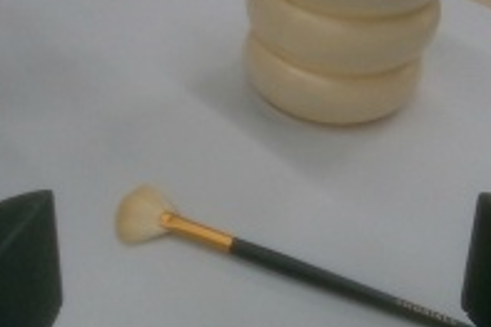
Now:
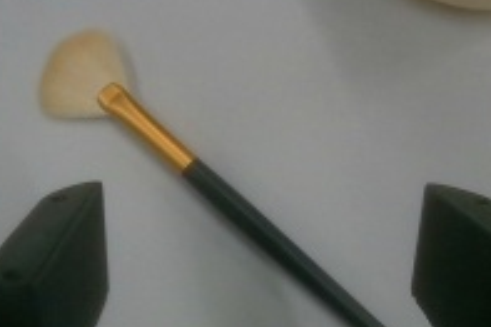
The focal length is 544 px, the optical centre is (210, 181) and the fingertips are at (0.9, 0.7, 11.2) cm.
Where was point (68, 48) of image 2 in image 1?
[130, 199]
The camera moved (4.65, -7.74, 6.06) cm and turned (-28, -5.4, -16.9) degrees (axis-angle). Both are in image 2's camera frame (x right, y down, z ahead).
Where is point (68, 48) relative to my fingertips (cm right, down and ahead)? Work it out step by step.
In image 1: (130, 199)
Lens distortion: small
Without the rotation = (130, 199) rotated by (28, 5.4, 16.9) degrees = (216, -101)
Disparity in y = -101 − 48 = -149 px
Pixels from centre = -101 − 181 = -282 px
Depth = (focal length × move down − pixels from centre × move ahead) / disparity = (544 × (-7.74) − (-282) × 6.06) / (-149) = (-4210.56 − (-1708.92)) / (-149) = -2501.64 / (-149) = 16.8 cm
Right of the camera = (x − centre x) × depth / focal length = (68 − 210) × 16.8 / 544 = -4.4 cm
Down from the camera = (y − centre y) × depth / focal length = (48 − 181) × 16.8 / 544 = -4.1 cm
Offset = (right, down, depth) − fingertips = (-4.4, -4.1, 16.8) − (0.9, 0.7, 11.2) = (-5.3, -4.8, 5.6) cm
Between the fingers? no
